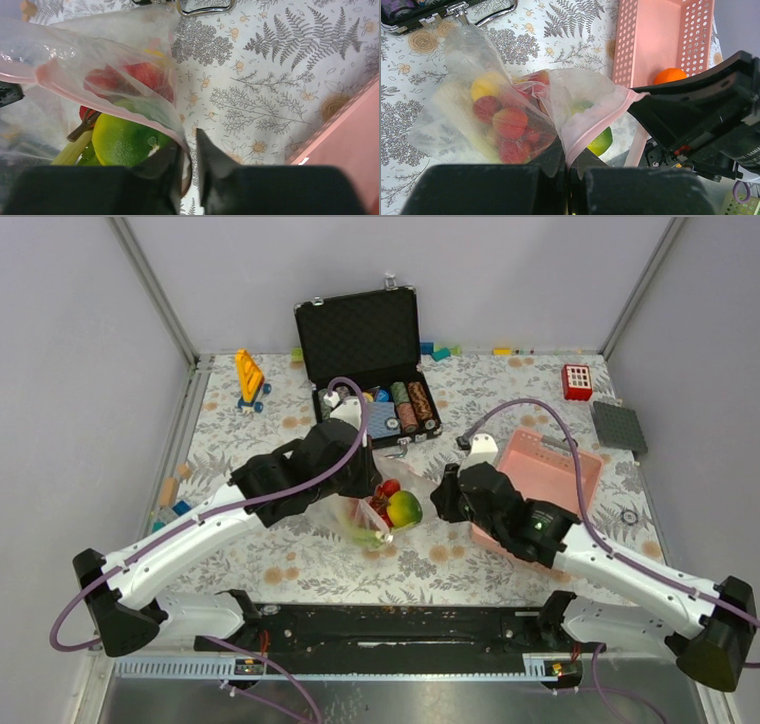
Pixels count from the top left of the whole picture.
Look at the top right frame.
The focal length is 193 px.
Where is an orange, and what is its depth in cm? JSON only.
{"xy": [669, 75], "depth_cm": 43.6}
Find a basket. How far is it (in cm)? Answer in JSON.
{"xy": [657, 36], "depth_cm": 48.2}
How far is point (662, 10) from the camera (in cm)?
48.5
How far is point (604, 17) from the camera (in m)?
0.43
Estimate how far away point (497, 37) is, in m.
0.35
